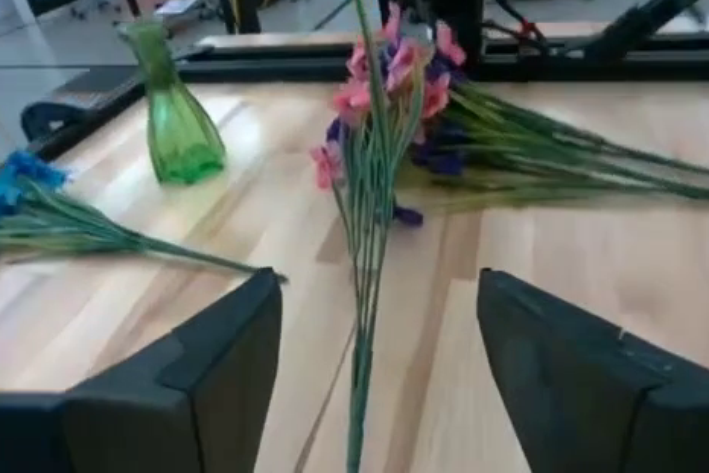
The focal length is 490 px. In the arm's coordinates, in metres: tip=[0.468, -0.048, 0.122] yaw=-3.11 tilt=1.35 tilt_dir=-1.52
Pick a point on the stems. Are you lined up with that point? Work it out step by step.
Stems: at (362, 368)
Going straight down, the gripper lands: below the image
Gap right in the image ≈ -0.010 m
Gap up in the image ≈ 0.076 m
Image right, in the arm's axes = (cos(yaw), sin(yaw)) = (cos(-3.11), sin(-3.11)) = (-1.000, -0.032)
Image up, in the arm's axes = (-sin(yaw), cos(yaw)) = (0.032, -1.000)
Move = gap right * image right + gap up * image up = -0.010 * (-1.000, -0.032) + 0.076 * (0.032, -1.000) = (0.012, -0.076) m
Goal = tip + move = (0.468, -0.048) + (0.012, -0.076) = (0.480, -0.124) m
Distance to move = sqrt(0.012^2 + (-0.076)^2) = 0.077 m
Lined up (within 0.02 m)? 0.077 >= 0.02, so no
